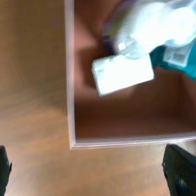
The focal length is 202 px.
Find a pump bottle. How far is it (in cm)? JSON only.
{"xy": [156, 25], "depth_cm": 15.8}
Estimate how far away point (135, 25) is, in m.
0.181
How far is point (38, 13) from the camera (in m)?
0.289
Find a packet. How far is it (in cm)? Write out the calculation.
Location: (123, 73)
Endpoints: (94, 79), (150, 63)
Span in pixels = sqrt((150 - 94)^2 + (79 - 63)^2) = 58 px
True span: about 8.7 cm
Distance = focal length * true span / span in pixels = 202 * 8.7 / 58 = 30.3 cm
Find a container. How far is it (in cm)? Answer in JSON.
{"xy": [71, 97], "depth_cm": 24.3}
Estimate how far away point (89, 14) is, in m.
0.294
